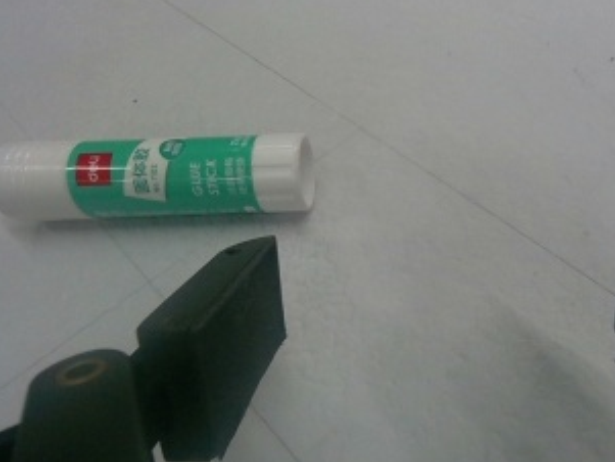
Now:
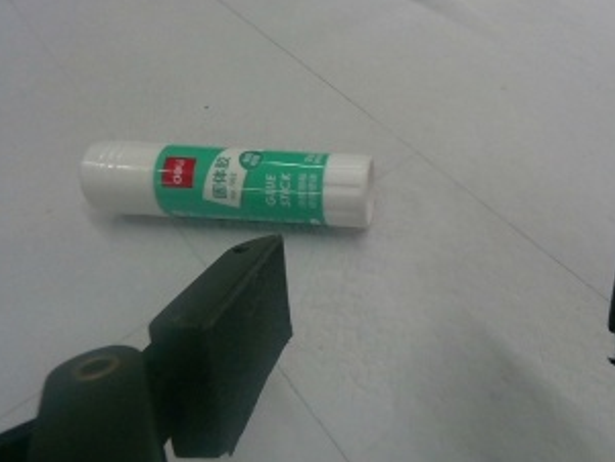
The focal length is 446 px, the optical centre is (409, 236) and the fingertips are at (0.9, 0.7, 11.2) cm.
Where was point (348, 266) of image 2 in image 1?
[291, 253]
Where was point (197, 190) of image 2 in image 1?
[117, 187]
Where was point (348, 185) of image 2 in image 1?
[278, 165]
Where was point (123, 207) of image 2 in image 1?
[40, 213]
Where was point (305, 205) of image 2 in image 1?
[235, 192]
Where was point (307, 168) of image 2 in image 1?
[233, 152]
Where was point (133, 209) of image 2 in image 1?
[53, 214]
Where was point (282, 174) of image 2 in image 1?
[207, 161]
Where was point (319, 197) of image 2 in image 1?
[249, 181]
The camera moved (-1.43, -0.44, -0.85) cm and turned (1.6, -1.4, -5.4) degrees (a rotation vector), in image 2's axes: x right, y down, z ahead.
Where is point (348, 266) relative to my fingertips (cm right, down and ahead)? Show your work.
Same point in image 1: (291, 253)
Lens distortion: small
Corrected for the turn = (291, 253) rotated by (-1.6, 1.4, 5.4) degrees = (301, 255)
Disparity in x = 301 - 348 = -47 px
Pixels from centre = 301 - 409 = -108 px
Depth = (focal length · move right - pixels from centre · move ahead) / disparity = (446 · (-1.43) - (-108) · (-0.85)) / (-47) = (-637.78 - 91.8) / (-47) = -729.58 / (-47) = 15.5 cm
Right of the camera = (x - centre x) · depth / focal length = (348 - 409) · 15.5 / 446 = -2.1 cm
Down from the camera = (y - centre y) · depth / focal length = (266 - 236) · 15.5 / 446 = 1.0 cm
Offset = (right, down, depth) - fingertips = (-2.1, 1.0, 15.5) - (0.9, 0.7, 11.2) = (-3.0, 0.3, 4.3) cm
Is that point where the fingertips would close? no
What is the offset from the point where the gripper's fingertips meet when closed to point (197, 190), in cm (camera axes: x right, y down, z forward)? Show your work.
Same point in image 1: (117, 187)
Lens distortion: small
Corrected for the turn = (117, 187) rotated by (-1.6, 1.4, 5.4) degrees = (138, 174)
Disparity in x = 138 - 197 = -59 px
Pixels from centre = 138 - 409 = -271 px
Depth = (focal length · move right - pixels from centre · move ahead) / disparity = (446 · (-1.43) - (-271) · (-0.85)) / (-59) = (-637.78 - 230.35) / (-59) = -868.13 / (-59) = 14.7 cm
Right of the camera = (x - centre x) · depth / focal length = (197 - 409) · 14.7 / 446 = -7.0 cm
Down from the camera = (y - centre y) · depth / focal length = (190 - 236) · 14.7 / 446 = -1.5 cm
Offset = (right, down, depth) - fingertips = (-7.0, -1.5, 14.7) - (0.9, 0.7, 11.2) = (-7.9, -2.2, 3.5) cm
Is that point where the fingertips would close? no
